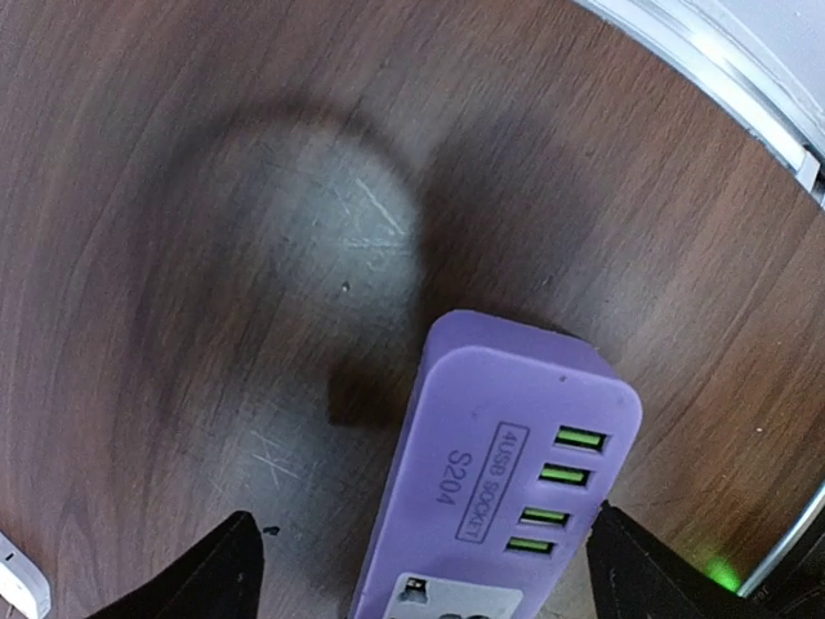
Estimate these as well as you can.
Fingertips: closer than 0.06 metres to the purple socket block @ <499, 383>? Yes.
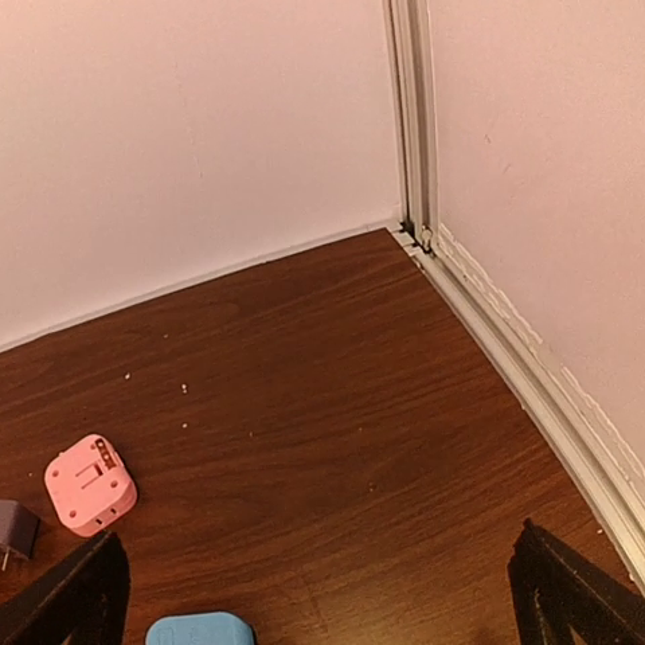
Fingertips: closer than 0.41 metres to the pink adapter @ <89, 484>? Yes.
